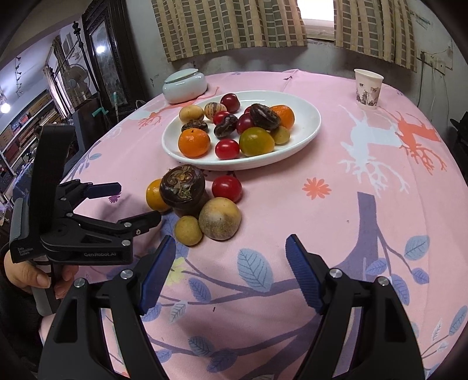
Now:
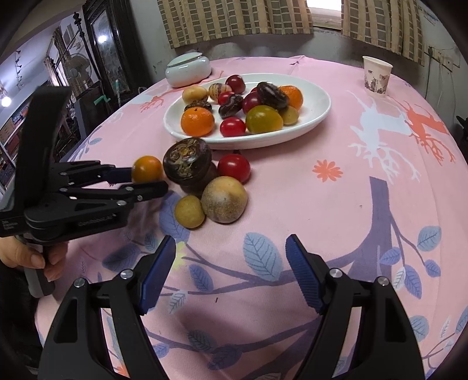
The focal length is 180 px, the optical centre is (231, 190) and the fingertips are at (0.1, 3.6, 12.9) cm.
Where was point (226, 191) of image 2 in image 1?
[221, 212]
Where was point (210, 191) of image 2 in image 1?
[206, 211]
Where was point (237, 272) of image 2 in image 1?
[232, 285]
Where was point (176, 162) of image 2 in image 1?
[175, 187]
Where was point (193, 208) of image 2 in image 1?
[192, 228]
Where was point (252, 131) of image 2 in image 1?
[246, 153]
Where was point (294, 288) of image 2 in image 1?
[284, 298]
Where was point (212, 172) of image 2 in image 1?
[206, 197]
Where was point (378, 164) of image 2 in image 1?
[366, 179]
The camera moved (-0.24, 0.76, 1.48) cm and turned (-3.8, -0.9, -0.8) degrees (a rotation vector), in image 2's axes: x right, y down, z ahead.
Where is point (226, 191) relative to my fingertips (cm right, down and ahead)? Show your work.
Same point in image 1: (221, 212)
Lens distortion: small
With the camera's turn undone = (221, 212) rotated by (3.8, 0.9, 0.8) degrees = (224, 200)
Parallax in y = 200 - 191 = 9 px, too small to triangulate
Estimated depth ≈ 14.5 cm
Right of the camera = (x - centre x) · depth / focal length = (226 - 231) · 14.5 / 180 = -0.4 cm
Down from the camera = (y - centre y) · depth / focal length = (191 - 190) · 14.5 / 180 = 0.1 cm
Offset = (right, down, depth) - fingertips = (-0.4, 0.1, 14.5) - (0.1, 3.6, 12.9) = (-0.5, -3.5, 1.6) cm
Between the fingers? no
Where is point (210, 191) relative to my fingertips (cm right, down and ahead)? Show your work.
Same point in image 1: (206, 211)
Lens distortion: small
With the camera's turn undone = (206, 211) rotated by (3.8, 0.9, 0.8) degrees = (209, 199)
Parallax in y = 199 - 191 = 8 px, too small to triangulate
Estimated depth ≈ 14.8 cm
Right of the camera = (x - centre x) · depth / focal length = (210 - 231) · 14.8 / 180 = -1.7 cm
Down from the camera = (y - centre y) · depth / focal length = (191 - 190) · 14.8 / 180 = 0.1 cm
Offset = (right, down, depth) - fingertips = (-1.7, 0.1, 14.8) - (0.1, 3.6, 12.9) = (-1.8, -3.5, 1.9) cm
Between the fingers? no
